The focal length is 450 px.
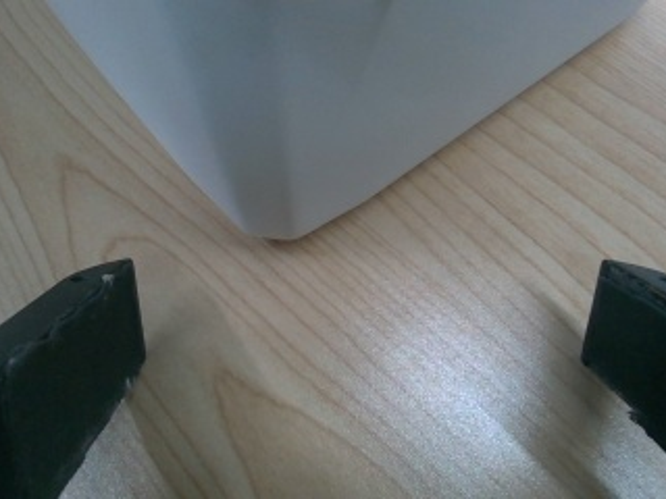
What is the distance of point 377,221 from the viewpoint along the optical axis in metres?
0.113

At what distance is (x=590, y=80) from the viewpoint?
135 mm

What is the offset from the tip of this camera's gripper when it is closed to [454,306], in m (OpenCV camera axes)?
(0.022, 0.007, -0.009)

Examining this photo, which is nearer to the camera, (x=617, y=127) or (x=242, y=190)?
(x=242, y=190)

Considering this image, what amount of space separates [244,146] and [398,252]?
53mm

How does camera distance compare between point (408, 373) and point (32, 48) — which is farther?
point (32, 48)

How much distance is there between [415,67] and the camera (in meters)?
0.073

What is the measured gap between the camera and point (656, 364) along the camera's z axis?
69 millimetres

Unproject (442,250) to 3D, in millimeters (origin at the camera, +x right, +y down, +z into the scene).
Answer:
(26, 0, 110)

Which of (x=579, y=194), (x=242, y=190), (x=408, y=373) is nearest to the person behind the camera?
(x=242, y=190)

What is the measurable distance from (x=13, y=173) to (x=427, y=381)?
11.8 cm

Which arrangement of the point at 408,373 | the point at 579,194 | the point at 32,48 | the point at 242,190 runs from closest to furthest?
the point at 242,190, the point at 408,373, the point at 579,194, the point at 32,48

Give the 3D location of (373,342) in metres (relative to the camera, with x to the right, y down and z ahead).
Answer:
(0.009, 0.020, 0.099)

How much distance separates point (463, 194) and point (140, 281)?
8.2cm

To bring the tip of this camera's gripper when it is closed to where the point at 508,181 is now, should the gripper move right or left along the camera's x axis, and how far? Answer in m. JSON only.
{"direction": "right", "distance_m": 0.040}

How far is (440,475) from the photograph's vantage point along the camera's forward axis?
88 millimetres

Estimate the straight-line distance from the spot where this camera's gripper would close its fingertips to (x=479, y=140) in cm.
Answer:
5.1

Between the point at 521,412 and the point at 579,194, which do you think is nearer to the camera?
the point at 521,412

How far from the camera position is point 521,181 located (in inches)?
4.66

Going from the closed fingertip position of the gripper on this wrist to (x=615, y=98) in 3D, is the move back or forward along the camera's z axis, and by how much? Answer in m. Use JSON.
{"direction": "forward", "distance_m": 0.019}

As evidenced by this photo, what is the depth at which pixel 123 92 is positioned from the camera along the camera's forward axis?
12.1 centimetres

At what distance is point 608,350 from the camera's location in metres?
0.079

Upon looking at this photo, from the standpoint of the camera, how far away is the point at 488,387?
0.313 ft

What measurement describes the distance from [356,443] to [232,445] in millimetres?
25

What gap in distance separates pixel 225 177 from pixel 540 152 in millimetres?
89

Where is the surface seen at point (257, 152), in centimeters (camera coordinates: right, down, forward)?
(-1.2, -1.5, 6.8)

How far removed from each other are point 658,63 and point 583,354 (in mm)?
101
